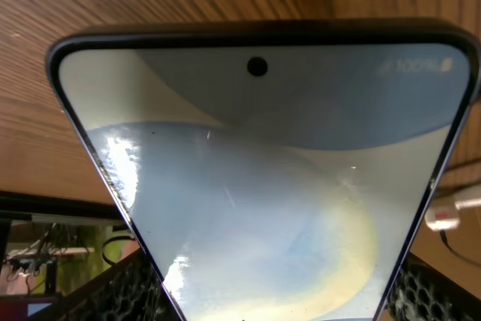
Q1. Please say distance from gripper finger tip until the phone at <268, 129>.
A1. Roughly 0.054 m.

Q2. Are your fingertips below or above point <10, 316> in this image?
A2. Above.

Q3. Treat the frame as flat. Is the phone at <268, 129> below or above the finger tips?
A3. Above.

